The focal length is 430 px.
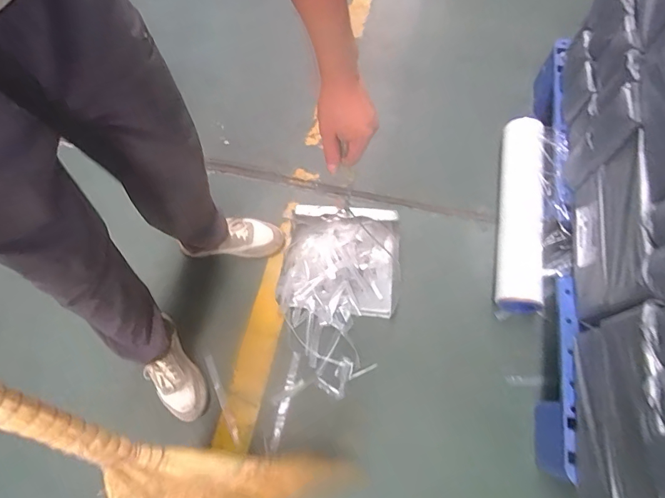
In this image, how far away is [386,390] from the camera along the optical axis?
1071mm

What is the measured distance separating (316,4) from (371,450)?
3.157 ft

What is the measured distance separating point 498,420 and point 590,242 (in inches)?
17.42

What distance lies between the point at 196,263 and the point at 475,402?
30.70 inches

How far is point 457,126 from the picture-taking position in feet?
4.420

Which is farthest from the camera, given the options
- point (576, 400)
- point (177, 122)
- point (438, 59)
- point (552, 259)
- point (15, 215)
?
point (438, 59)

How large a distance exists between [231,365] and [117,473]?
1.338ft

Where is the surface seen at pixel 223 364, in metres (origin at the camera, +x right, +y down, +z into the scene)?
(-0.262, 0.277, 1.028)

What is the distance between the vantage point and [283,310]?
3.469 feet

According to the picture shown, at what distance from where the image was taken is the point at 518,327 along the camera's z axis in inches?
40.13

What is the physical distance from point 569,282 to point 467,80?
0.767 metres

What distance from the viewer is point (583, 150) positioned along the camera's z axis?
92.0 centimetres

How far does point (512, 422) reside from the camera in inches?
38.18

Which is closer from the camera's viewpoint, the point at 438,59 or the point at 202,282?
the point at 202,282

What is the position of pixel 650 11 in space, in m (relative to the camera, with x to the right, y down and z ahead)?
(0.578, -0.432, 0.774)

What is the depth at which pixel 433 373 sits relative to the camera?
1057 mm

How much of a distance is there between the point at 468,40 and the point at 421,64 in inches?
6.71

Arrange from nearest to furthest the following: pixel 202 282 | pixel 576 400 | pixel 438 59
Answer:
pixel 576 400, pixel 202 282, pixel 438 59

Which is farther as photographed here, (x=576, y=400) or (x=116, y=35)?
(x=576, y=400)

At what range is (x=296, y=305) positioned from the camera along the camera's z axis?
1.051 meters

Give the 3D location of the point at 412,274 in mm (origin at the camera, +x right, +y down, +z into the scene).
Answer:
(207, 66, 1111)

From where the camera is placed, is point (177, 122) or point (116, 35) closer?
point (116, 35)

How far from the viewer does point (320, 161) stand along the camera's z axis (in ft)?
3.953
